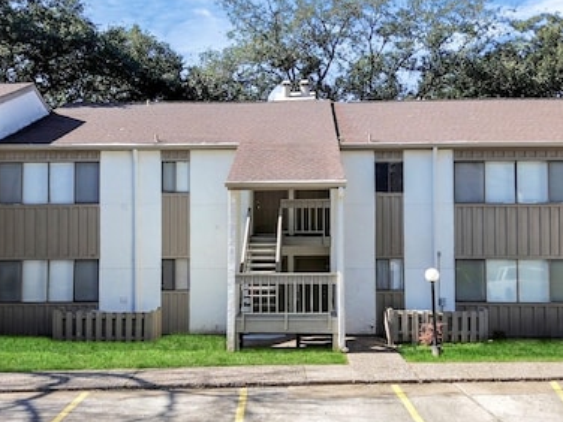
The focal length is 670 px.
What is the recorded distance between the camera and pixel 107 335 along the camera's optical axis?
55.7ft

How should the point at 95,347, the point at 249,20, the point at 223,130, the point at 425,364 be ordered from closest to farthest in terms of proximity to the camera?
the point at 425,364
the point at 95,347
the point at 223,130
the point at 249,20

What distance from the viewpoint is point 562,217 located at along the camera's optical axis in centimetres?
1770

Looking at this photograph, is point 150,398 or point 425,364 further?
point 425,364

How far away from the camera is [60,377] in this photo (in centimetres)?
1245

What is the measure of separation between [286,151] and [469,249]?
5.49m

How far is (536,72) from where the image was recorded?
118 ft

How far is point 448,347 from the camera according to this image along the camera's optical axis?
1520 cm

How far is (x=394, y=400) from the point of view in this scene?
1091 centimetres

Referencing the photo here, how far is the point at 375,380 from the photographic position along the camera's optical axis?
12060mm

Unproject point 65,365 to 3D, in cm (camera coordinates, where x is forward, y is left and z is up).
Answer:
(1332, 428, -307)

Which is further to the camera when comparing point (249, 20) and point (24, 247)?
point (249, 20)

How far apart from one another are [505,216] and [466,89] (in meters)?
21.3

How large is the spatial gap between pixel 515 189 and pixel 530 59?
21.4 m

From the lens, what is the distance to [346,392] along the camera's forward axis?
11440 millimetres

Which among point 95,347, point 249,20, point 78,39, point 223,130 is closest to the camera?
point 95,347

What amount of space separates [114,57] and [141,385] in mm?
27384

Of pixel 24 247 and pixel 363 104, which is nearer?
pixel 24 247

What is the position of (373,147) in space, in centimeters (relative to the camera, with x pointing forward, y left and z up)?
(1798, -246, 170)

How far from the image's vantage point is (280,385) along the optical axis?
1183 cm

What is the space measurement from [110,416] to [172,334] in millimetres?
7949

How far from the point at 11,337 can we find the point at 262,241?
6.97 meters

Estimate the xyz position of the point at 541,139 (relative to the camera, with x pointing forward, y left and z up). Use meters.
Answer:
(17.72, -6.86, 1.88)
